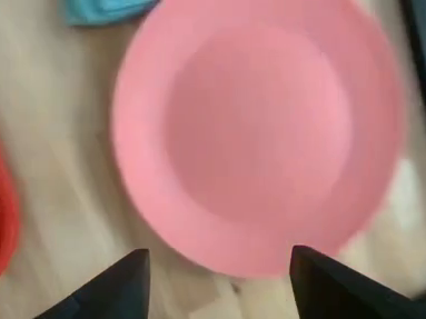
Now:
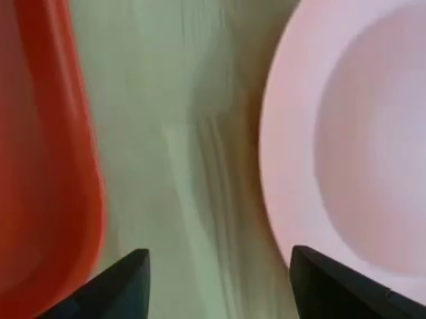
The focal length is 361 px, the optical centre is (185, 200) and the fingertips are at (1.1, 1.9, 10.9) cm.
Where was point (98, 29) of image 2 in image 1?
[4, 93]
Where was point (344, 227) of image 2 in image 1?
[207, 202]
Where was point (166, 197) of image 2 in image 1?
[66, 195]
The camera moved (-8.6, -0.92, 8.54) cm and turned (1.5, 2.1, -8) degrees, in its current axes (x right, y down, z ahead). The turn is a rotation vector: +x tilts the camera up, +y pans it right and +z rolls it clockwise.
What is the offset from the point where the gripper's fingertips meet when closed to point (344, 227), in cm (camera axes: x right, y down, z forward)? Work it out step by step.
Match in image 1: (207, 202)
Lens distortion: small
Without the rotation = (207, 202) rotated by (-1.5, -2.1, 8) degrees = (193, 214)
Parallax in x = 193 - 344 = -151 px
Pixels from centre = 193 - 185 = 8 px
Depth = (focal length * move right - pixels from centre * move ahead) / parallax = (361 * (-8.6) - 8 * 8.54) / (-151) = (-3104.6 - 68.32) / (-151) = -3172.92 / (-151) = 21.0 cm
Right of the camera = (x - centre x) * depth / focal length = (344 - 185) * 21.0 / 361 = 9.2 cm
Down from the camera = (y - centre y) * depth / focal length = (227 - 200) * 21.0 / 361 = 1.6 cm
From the fingertips = (right, down, depth) - fingertips = (9.2, 1.6, 21.0) - (1.1, 1.9, 10.9) = (8.1, -0.3, 10.1) cm
If I closed now, would that point be between the fingertips? no
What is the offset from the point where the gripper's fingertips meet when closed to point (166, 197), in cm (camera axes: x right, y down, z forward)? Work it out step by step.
Match in image 1: (66, 195)
Lens distortion: small
Without the rotation = (66, 195) rotated by (-1.5, -2.1, 8) degrees = (52, 187)
Parallax in x = 52 - 166 = -114 px
Pixels from centre = 52 - 185 = -133 px
Depth = (focal length * move right - pixels from centre * move ahead) / parallax = (361 * (-8.6) - (-133) * 8.54) / (-114) = (-3104.6 - (-1135.82)) / (-114) = -1968.78 / (-114) = 17.3 cm
Right of the camera = (x - centre x) * depth / focal length = (166 - 185) * 17.3 / 361 = -0.9 cm
Down from the camera = (y - centre y) * depth / focal length = (197 - 200) * 17.3 / 361 = -0.1 cm
From the fingertips = (right, down, depth) - fingertips = (-0.9, -0.1, 17.3) - (1.1, 1.9, 10.9) = (-2.0, -2.0, 6.4) cm
If I closed now, would that point be between the fingertips? no
